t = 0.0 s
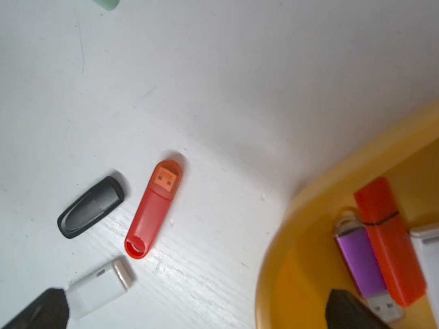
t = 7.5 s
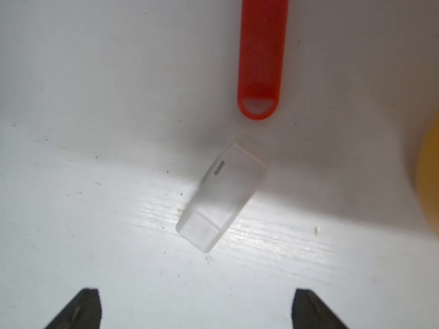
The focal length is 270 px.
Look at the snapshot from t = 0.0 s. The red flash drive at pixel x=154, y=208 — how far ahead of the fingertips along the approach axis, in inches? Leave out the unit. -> 2.7
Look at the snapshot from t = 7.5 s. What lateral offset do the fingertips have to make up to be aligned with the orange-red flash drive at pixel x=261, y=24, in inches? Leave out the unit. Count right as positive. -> +1.1
